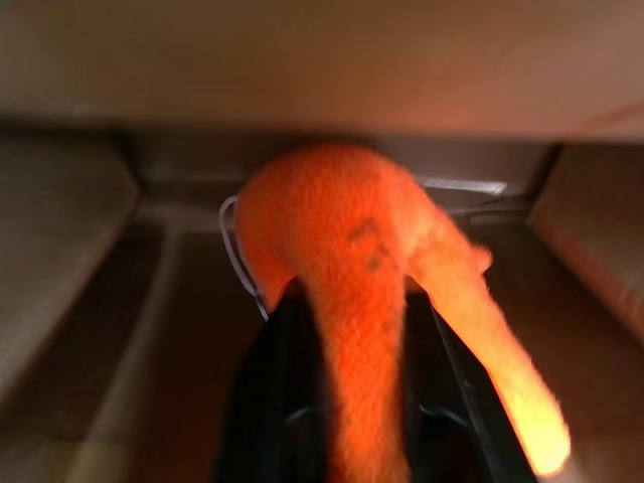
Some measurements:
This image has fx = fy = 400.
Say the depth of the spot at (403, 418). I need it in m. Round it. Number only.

0.07

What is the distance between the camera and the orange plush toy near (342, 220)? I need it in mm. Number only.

86

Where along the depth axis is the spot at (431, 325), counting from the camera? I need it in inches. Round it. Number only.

3

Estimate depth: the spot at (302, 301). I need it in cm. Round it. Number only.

7

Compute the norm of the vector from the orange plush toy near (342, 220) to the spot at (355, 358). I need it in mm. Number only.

30

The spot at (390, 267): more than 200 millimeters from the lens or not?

no

